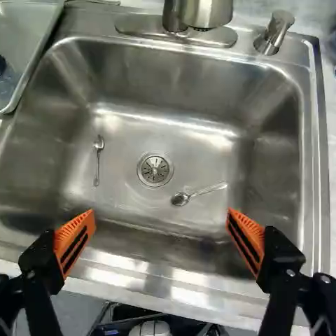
- Estimate, in the real 3D scene, the distance from pixel [152, 195] to the metal tray seen at [30, 59]. (Unit: mm)
= 398
- How much depth separates the metal tray seen at [30, 59] from the drain seen at [155, 169]? (Unit: mm)
= 194
- Distance from the faucet seen at [199, 13] to the drain seen at [155, 169]? (Unit: mm)
= 388
- What distance separates the faucet seen at [199, 13] from the camera? (Unit: mm)
= 146
